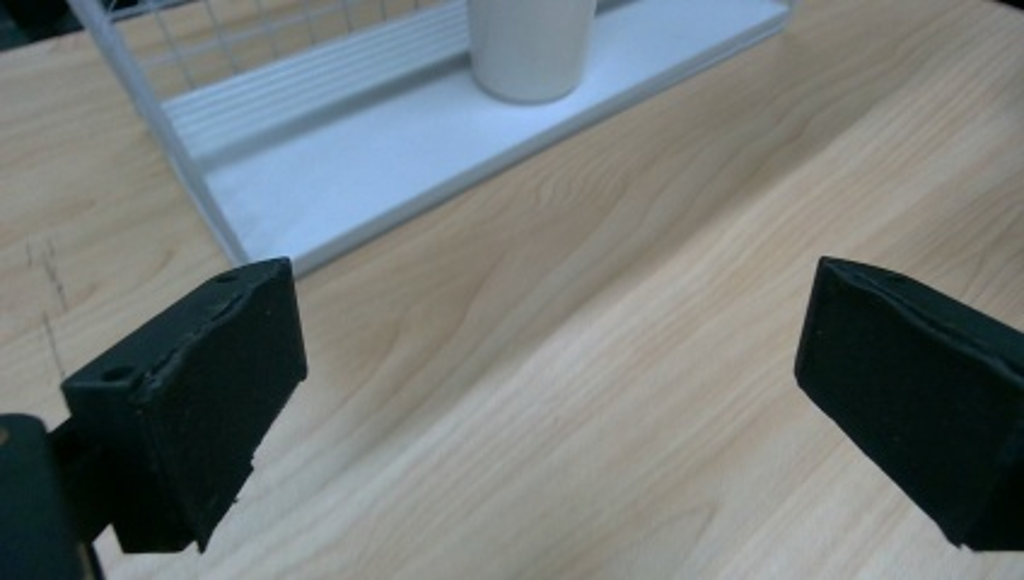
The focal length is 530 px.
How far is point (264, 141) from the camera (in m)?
0.267
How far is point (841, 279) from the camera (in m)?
0.077
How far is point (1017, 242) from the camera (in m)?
0.263
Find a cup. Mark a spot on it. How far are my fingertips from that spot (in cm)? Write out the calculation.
Where the fingertips would meet: pixel (559, 299), depth ~ 11.2 cm
Cup: pixel (527, 32), depth ~ 25.3 cm
Forward = object depth - fingertip depth = 25.3 - 11.2 = 14.1 cm
Right of the fingertips ~ -0.2 cm
Down from the fingertips ~ -12.7 cm
Total distance = sqrt(forward**2 + right**2 + down**2) = sqrt(14.1**2 + (-0.2)**2 + (-12.7)**2) = 19.0 cm
